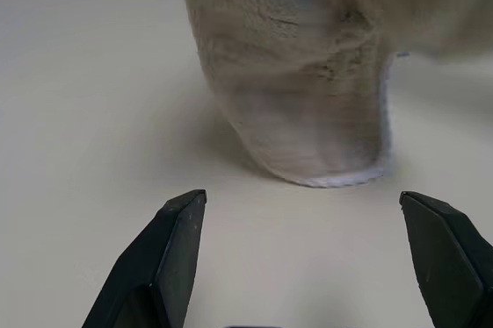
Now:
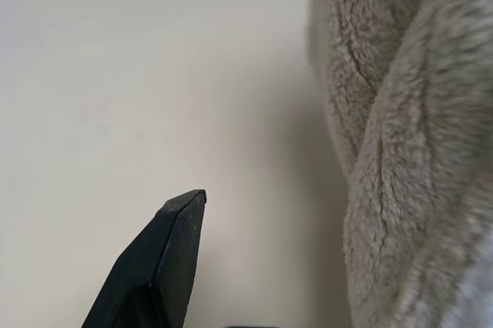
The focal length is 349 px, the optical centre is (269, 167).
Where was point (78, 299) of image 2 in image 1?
[91, 255]
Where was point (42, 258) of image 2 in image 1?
[47, 237]
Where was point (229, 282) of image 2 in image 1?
[209, 216]
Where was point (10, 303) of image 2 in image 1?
[32, 272]
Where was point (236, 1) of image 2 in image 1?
[150, 34]
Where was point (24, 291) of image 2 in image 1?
[41, 261]
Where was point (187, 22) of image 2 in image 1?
[111, 55]
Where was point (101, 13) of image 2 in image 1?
[26, 59]
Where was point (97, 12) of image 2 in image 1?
[21, 59]
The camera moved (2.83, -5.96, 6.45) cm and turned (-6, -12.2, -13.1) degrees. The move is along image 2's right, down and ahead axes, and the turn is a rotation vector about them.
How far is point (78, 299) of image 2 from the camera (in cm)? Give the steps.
In image 1: (91, 255)
Lens distortion: small
With the camera's turn undone = (91, 255) rotated by (6, 12.2, 13.1) degrees = (168, 181)
Parallax in y = 181 − 299 = -118 px
Pixels from centre = 181 − 167 = 14 px
Depth = (focal length × move down − pixels from centre × move ahead) ÷ parallax = (349 × (-5.96) − 14 × 6.45) ÷ (-118) = (-2080.04 − 90.3) ÷ (-118) = -2170.34 ÷ (-118) = 18.4 cm
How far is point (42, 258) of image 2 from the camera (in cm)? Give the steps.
In image 1: (47, 237)
Lens distortion: small
With the camera's turn undone = (47, 237) rotated by (6, 12.2, 13.1) degrees = (136, 156)
Parallax in y = 156 − 258 = -102 px
Pixels from centre = 156 − 167 = -11 px
Depth = (focal length × move down − pixels from centre × move ahead) ÷ parallax = (349 × (-5.96) − (-11) × 6.45) ÷ (-102) = (-2080.04 − (-70.95)) ÷ (-102) = -2009.09 ÷ (-102) = 19.7 cm
